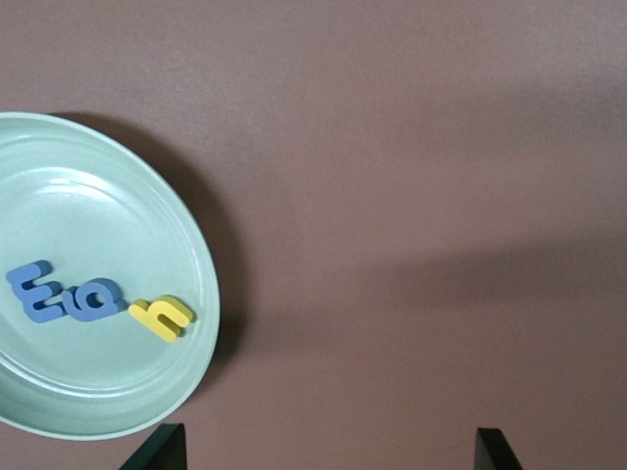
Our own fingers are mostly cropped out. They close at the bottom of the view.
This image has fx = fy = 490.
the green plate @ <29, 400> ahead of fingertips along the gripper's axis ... 149 mm
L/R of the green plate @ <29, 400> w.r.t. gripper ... Left
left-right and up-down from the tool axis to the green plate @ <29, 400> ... Left 206 mm and down 38 mm
